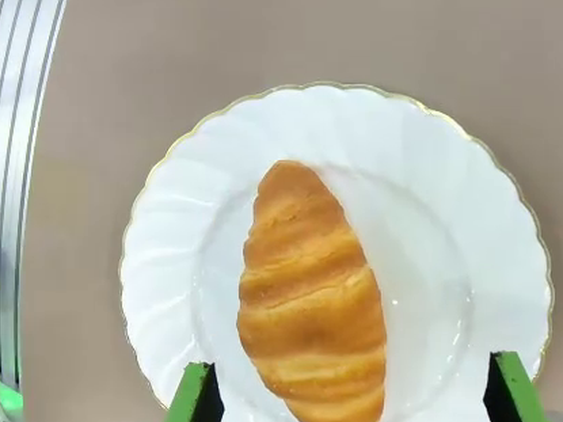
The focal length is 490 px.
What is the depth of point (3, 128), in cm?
42.6
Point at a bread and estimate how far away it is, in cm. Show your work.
Pixel: (309, 320)
Endpoints: (240, 305), (380, 305)
Span in the image = 380 - 240 = 140 px
Physical span ≈ 6.3 cm
Depth = focal length × physical span / span in the image = 490 × 6.3 / 140 = 22.1 cm
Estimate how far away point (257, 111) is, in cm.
22.2
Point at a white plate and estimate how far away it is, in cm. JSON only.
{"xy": [445, 225], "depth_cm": 22.5}
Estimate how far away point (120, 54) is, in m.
0.24
